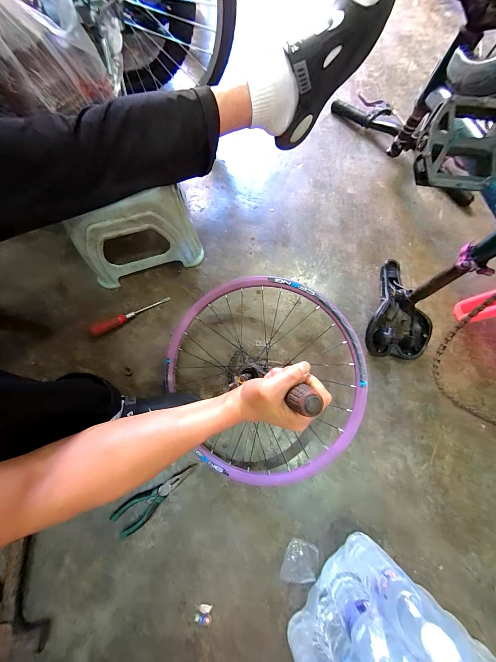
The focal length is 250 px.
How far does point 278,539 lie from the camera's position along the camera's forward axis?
51.1cm

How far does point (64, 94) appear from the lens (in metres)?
0.484

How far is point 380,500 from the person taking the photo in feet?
1.740

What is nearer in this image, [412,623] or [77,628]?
[412,623]

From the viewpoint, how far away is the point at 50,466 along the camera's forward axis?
0.250m

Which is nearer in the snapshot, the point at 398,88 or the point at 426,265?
the point at 426,265

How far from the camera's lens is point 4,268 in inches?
24.66

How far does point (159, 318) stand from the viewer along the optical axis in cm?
62.6

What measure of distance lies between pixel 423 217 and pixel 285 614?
997mm

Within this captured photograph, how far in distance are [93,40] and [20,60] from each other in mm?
179

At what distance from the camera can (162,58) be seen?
2.144ft

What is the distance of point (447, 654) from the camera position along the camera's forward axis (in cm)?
30.2

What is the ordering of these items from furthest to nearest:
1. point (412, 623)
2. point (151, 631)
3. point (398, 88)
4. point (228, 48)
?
point (398, 88)
point (228, 48)
point (151, 631)
point (412, 623)

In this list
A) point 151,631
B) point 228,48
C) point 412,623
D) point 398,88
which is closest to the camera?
point 412,623

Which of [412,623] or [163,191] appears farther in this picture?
[163,191]

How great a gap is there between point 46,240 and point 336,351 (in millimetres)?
829

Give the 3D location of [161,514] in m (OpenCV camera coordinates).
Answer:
(-0.186, 0.386, 0.514)

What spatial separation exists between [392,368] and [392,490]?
25.9cm

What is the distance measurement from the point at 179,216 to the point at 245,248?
0.205 meters

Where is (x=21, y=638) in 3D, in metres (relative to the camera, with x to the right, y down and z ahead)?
(-0.413, 0.555, 0.430)

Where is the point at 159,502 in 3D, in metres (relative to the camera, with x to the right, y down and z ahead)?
(-0.188, 0.356, 0.508)

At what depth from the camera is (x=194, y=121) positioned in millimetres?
441

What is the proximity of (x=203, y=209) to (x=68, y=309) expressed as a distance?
1.509 feet
